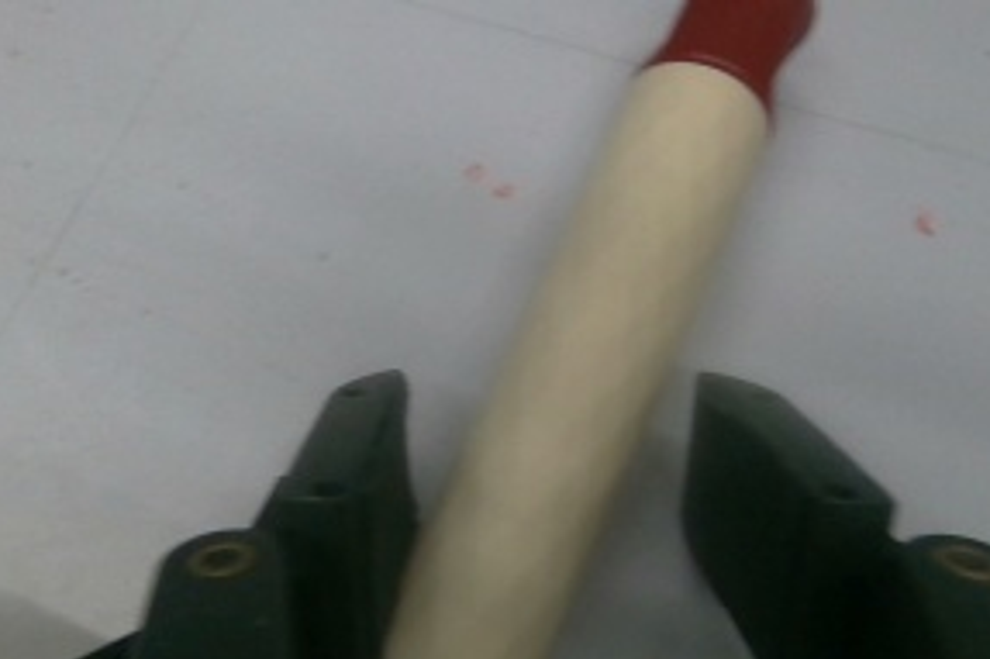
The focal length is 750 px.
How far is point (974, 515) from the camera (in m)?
0.113
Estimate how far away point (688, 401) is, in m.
0.118
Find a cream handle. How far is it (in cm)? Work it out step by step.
Pixel: (570, 450)
Opposite edges: (497, 386), (633, 445)
Span in pixels = sqrt((633 - 497)^2 + (445 - 386)^2) = 148 px
Real span ≈ 1.8 cm
Distance = focal length * real span / span in pixels = 750 * 1.8 / 148 = 9.1 cm
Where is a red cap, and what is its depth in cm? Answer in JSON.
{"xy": [736, 32], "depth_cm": 11.7}
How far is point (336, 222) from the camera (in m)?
0.125
